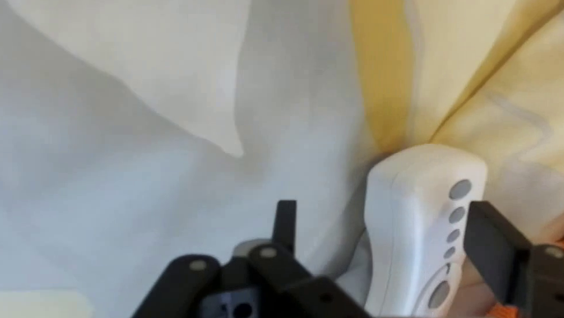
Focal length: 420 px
> Less than 100 millimetres from the camera: is that where the white plastic remote @ (409, 223) is? (Y/N)
N
> Of the spot at pixel (136, 277) and the spot at pixel (476, 232), which one is farther from the camera?
the spot at pixel (136, 277)
> Which one is closer up, the spot at pixel (140, 163) or the spot at pixel (548, 151)?
the spot at pixel (140, 163)
> What's the camera's distance to the spot at pixel (532, 153), in mm? No need to be exact. Say it as you would aloud.
one hundred ninety-eight millimetres
